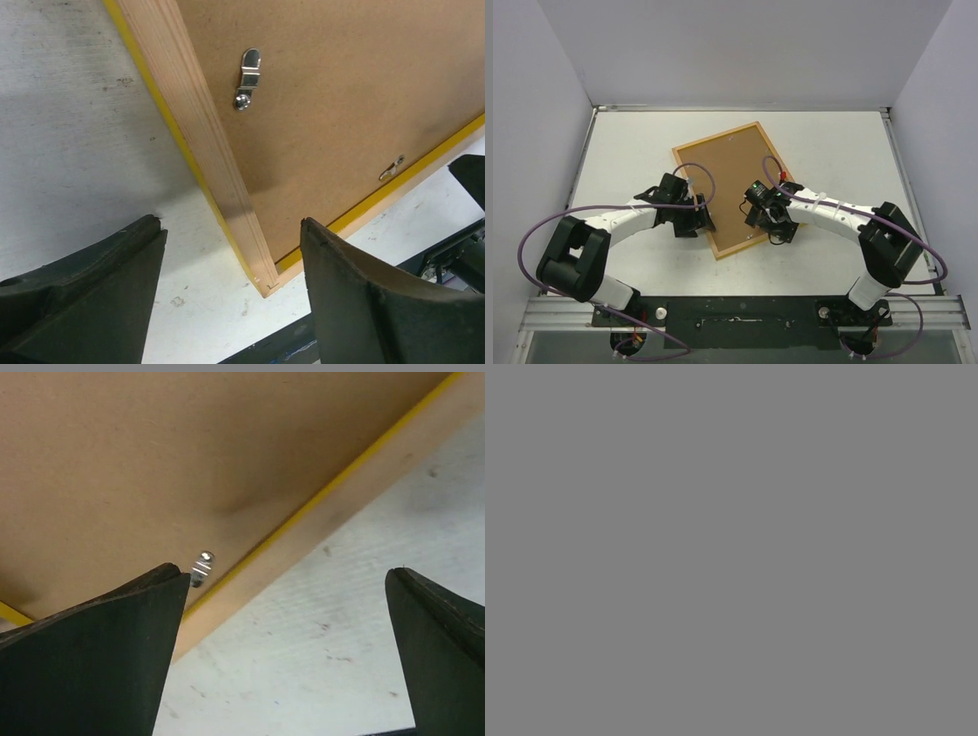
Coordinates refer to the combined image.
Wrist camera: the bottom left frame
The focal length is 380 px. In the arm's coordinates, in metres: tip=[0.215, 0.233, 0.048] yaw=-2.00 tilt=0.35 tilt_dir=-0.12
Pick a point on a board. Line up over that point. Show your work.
Board: pixel (143, 422)
Where the gripper would land: (289, 545)
Offset right in the picture ≈ -0.061 m
Offset up in the picture ≈ 0.049 m
Picture right, in the arm's axes = (cos(yaw), sin(yaw)) = (cos(-2.00), sin(-2.00)) = (-0.416, -0.909)
Picture up, in the arm's axes = (-sin(yaw), cos(yaw)) = (0.909, -0.416)
Move = offset right · picture right + offset up · picture up = -0.061 · (-0.416, -0.909) + 0.049 · (0.909, -0.416) = (0.070, 0.035) m
Goal = tip + move = (0.215, 0.233) + (0.070, 0.035) = (0.285, 0.268) m
Length of the move = √(0.070² + 0.035²) = 0.078 m
Lined up to begin with (within 0.02 m)? 0.078 ≥ 0.02, so no
